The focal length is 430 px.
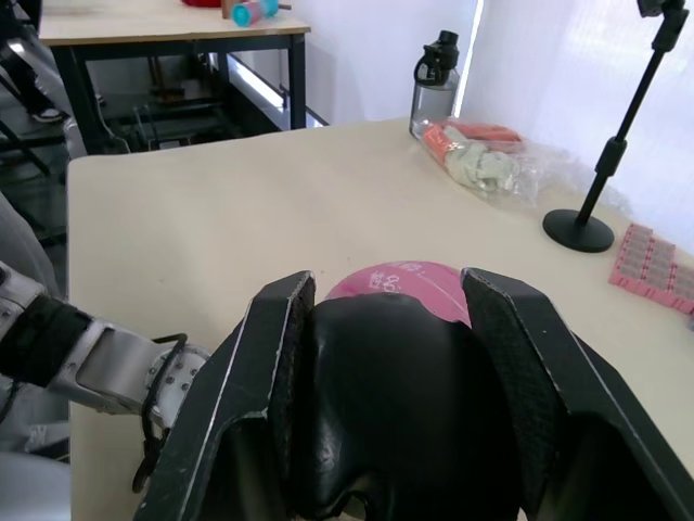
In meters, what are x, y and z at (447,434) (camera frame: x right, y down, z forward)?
(0.015, 0.028, 0.066)

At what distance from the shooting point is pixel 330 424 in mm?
66

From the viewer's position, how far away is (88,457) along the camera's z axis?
13.79 inches

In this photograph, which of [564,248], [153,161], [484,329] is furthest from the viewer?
[153,161]

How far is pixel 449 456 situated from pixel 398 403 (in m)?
0.011

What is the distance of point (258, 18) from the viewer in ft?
4.953

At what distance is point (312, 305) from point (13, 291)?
30.6 centimetres

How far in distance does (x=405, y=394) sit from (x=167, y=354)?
30.2 cm

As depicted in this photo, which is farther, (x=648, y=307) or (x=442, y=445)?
(x=648, y=307)

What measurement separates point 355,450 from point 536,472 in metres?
0.027

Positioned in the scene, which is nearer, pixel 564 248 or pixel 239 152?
pixel 564 248

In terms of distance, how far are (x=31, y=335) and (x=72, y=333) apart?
0.024 m

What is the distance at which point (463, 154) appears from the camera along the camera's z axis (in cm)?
73.6

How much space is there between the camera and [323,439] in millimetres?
65

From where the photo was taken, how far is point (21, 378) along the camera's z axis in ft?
0.989

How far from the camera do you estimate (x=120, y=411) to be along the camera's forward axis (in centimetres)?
33.6

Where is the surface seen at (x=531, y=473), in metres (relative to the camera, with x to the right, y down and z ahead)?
(0.028, 0.033, 0.063)

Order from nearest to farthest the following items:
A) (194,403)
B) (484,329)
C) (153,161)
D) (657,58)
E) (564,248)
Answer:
1. (194,403)
2. (484,329)
3. (657,58)
4. (564,248)
5. (153,161)

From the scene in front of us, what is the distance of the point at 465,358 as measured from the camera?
0.077 metres

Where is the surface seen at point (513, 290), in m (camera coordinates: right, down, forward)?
(0.030, 0.006, 0.077)

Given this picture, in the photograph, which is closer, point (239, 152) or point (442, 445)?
point (442, 445)

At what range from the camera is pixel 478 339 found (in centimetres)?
8.5
